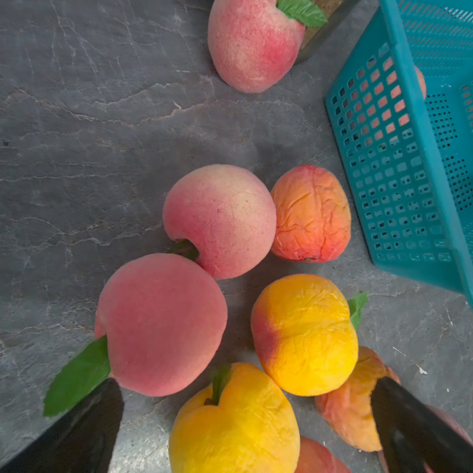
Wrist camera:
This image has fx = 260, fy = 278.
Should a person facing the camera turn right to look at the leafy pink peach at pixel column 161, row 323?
yes

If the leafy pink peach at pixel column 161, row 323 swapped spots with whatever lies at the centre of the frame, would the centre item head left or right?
left

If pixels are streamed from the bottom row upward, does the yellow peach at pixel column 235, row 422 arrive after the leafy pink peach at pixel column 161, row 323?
no

